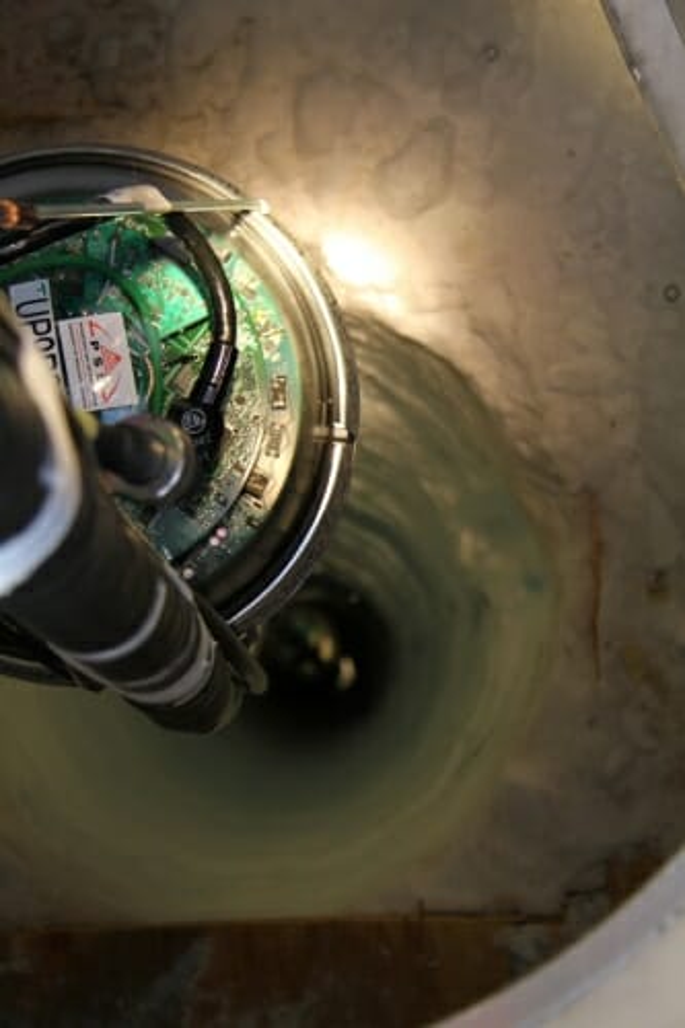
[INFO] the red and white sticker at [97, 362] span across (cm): 4.1
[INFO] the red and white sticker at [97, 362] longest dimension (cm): 5.8
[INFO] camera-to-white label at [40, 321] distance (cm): 103.8
